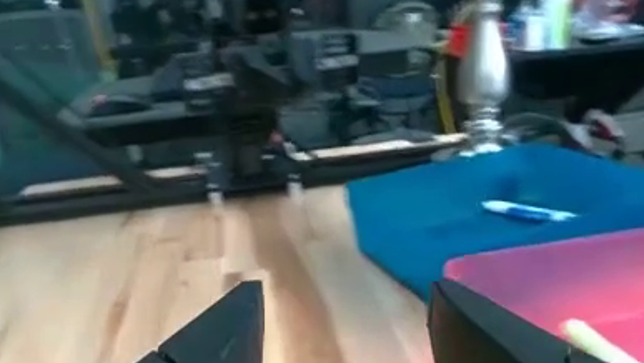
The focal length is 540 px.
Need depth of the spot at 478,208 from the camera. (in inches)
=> 24.4 inches
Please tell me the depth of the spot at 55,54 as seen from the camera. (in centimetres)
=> 295.7 centimetres
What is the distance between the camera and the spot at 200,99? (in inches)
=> 20.9 inches
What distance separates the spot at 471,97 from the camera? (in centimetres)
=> 66.5 centimetres
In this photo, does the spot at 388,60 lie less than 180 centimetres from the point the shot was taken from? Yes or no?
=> yes
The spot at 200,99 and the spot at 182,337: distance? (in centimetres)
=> 47.5 centimetres
